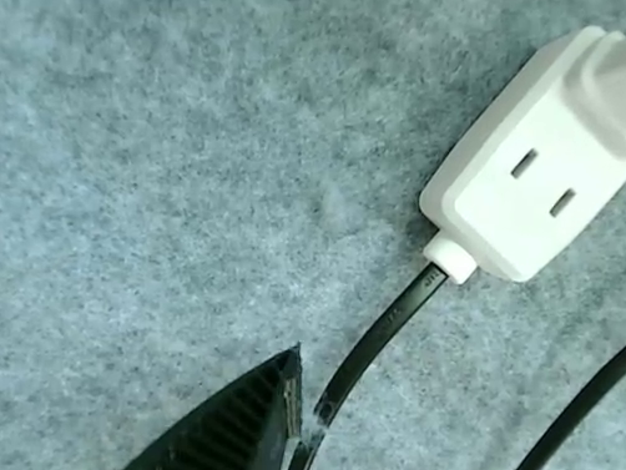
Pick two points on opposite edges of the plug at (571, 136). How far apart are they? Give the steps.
True span ≈ 3.2 cm
Edge pixels: (516, 76), (619, 188)
Span in pixels = √((619 − 516)² + (188 − 76)²) = 152 px
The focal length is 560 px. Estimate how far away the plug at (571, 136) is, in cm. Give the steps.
Distance = focal length × true span ÷ span in pixels = 560 × 3.2 ÷ 152 = 11.8 cm
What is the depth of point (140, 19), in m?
0.115
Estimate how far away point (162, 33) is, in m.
0.116
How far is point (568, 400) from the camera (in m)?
0.149
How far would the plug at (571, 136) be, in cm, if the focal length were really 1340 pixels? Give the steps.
Distance = focal length × true span ÷ span in pixels = 1340 × 3.2 ÷ 152 = 28.2 cm
